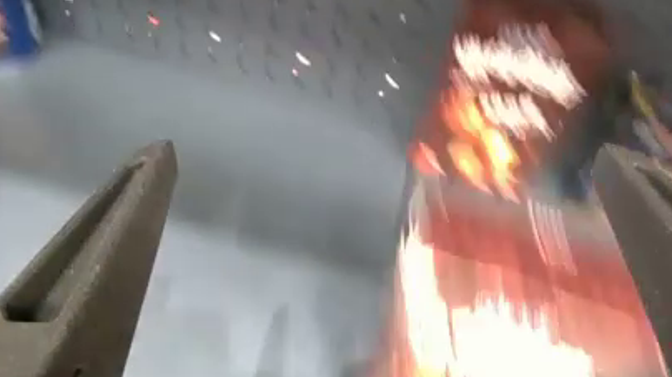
- pixel (258,201) camera depth: 407mm
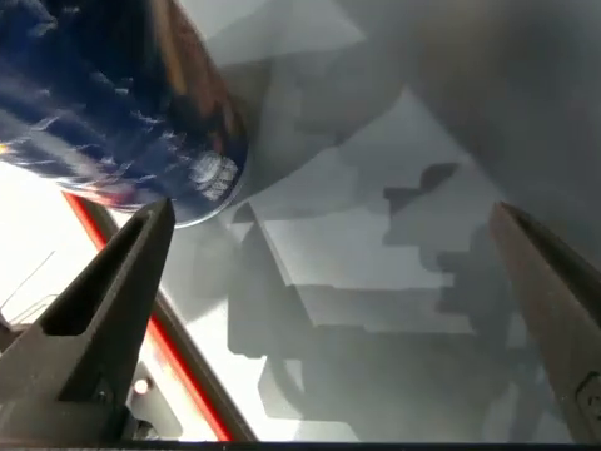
- pixel (397,430) camera depth: 168mm
